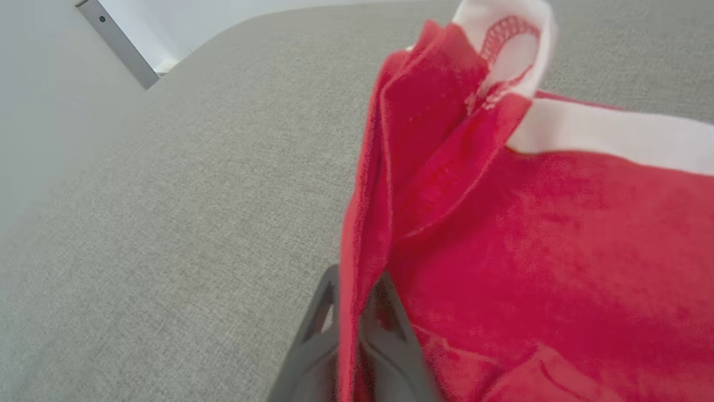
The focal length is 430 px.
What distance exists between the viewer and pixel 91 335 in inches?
9.30

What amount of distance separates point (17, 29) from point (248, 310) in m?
1.034

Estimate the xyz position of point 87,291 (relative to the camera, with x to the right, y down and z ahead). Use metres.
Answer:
(-0.167, 0.056, 0.265)

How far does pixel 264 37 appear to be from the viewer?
0.428 metres

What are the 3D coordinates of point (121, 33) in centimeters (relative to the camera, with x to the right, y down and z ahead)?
(-53.3, -37.5, 104.6)

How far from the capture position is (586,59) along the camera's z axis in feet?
0.708

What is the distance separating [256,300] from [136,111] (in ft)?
1.094

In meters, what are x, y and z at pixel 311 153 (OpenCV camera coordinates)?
(-0.025, -0.026, 0.248)

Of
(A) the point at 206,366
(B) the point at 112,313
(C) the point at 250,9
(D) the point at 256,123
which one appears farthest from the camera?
(C) the point at 250,9

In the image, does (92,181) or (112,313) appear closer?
(112,313)

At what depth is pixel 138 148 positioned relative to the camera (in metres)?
0.372

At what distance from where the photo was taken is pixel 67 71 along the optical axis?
38.28 inches

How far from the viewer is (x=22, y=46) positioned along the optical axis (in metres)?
0.916

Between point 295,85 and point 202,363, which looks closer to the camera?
point 202,363

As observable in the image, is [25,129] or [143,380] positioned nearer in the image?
[143,380]

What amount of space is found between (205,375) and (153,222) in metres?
0.132

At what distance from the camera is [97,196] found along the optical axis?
13.65 inches

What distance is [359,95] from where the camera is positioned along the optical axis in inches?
10.64

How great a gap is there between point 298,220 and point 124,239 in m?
0.139

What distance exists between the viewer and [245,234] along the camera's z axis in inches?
8.92

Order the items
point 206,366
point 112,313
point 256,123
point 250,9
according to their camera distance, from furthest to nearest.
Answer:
1. point 250,9
2. point 256,123
3. point 112,313
4. point 206,366

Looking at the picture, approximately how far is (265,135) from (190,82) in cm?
18.5

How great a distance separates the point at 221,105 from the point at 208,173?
0.088m
